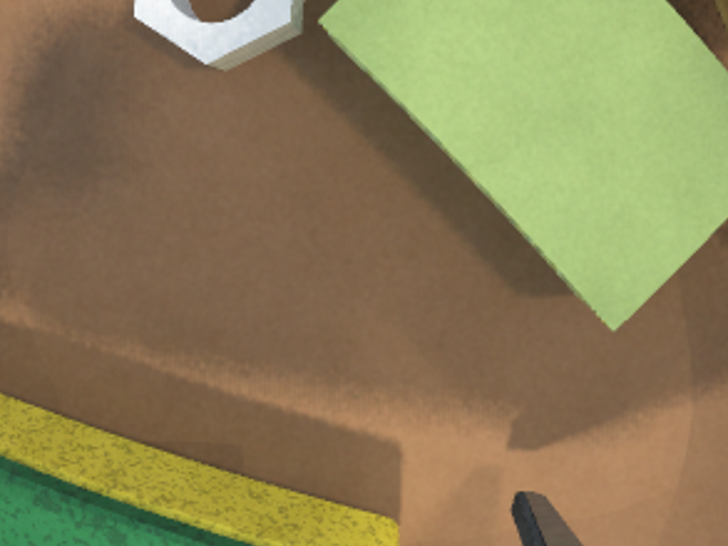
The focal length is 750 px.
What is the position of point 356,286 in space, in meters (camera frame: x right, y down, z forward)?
(-0.001, 0.002, 0.132)

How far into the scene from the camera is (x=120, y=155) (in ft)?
0.42

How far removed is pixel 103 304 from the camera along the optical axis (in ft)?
0.44

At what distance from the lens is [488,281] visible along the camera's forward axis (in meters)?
0.13

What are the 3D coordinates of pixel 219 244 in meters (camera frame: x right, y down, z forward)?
(-0.026, -0.005, 0.132)

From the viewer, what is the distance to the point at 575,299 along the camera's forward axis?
13.0cm

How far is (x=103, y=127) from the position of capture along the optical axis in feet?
0.42

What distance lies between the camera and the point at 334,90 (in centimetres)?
12.6

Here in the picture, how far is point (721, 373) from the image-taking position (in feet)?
0.43

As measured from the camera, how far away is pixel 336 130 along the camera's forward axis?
127 mm

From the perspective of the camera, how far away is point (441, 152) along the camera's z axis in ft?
0.42
